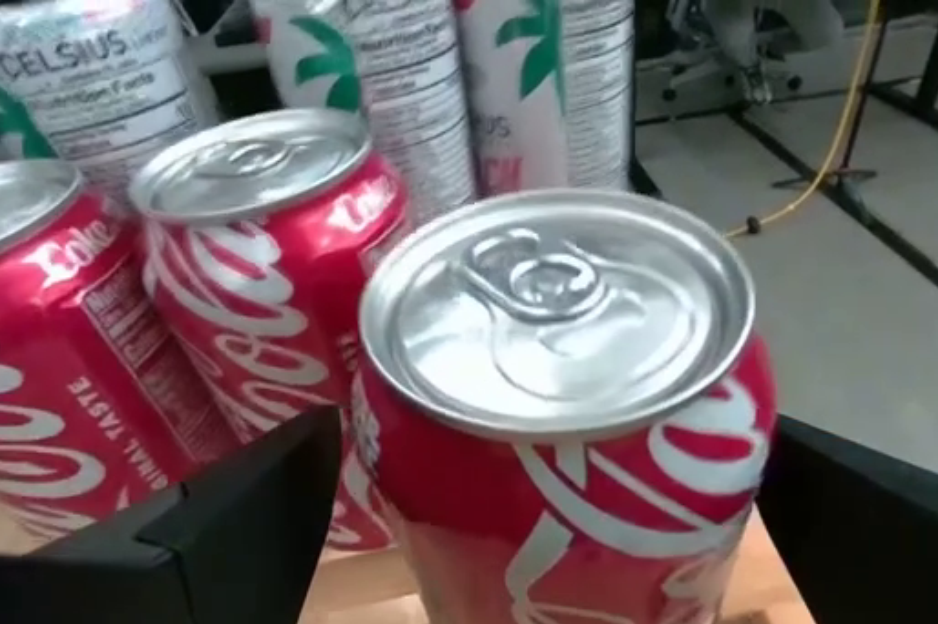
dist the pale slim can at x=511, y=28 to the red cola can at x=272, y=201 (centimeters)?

9.4 cm

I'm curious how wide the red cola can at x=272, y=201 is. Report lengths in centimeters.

5.7 cm

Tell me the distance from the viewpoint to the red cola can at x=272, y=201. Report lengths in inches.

4.6 in

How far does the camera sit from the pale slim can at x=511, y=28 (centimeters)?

16.9 cm

